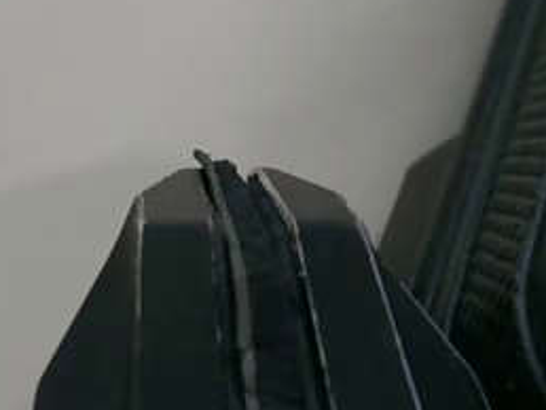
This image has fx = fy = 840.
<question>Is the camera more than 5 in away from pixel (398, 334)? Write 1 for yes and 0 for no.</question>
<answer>0</answer>
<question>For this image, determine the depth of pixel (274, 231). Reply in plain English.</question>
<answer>In this image, the depth of pixel (274, 231) is roughly 3 in.</answer>
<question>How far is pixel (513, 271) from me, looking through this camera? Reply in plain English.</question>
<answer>Pixel (513, 271) has a depth from the camera of 3 in.</answer>
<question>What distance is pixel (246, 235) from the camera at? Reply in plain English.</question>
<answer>The range from the camera to pixel (246, 235) is 3 in.</answer>
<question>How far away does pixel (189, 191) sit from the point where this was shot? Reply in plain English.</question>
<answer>From where the picture was taken, pixel (189, 191) is about 3 in away.</answer>
